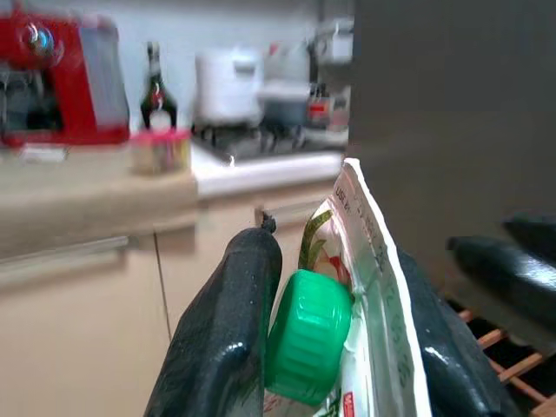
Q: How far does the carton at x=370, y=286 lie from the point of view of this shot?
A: 0.082 m
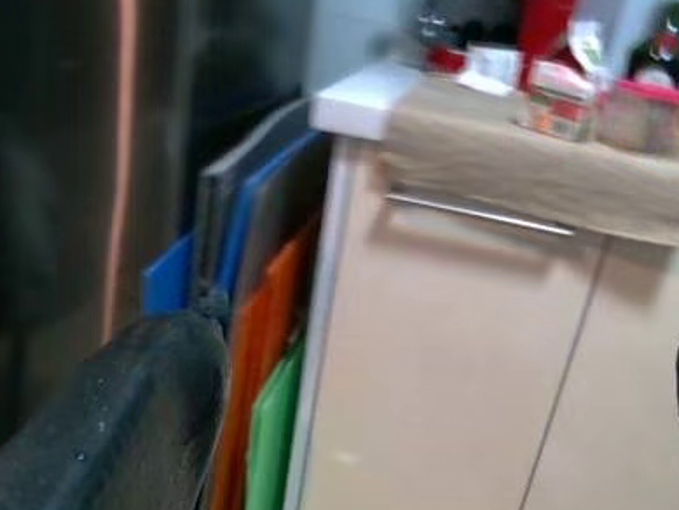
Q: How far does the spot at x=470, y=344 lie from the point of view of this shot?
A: 0.815 m
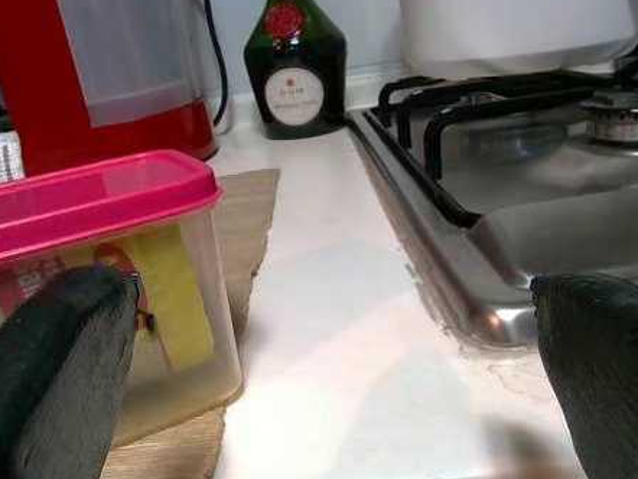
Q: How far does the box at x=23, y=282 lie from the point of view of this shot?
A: 0.138 m
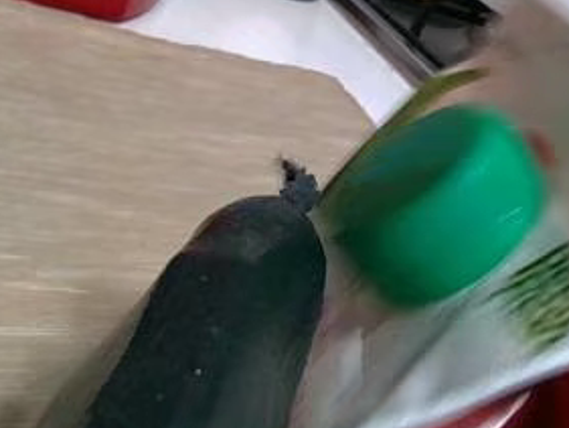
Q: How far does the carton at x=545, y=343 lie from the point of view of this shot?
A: 0.080 m
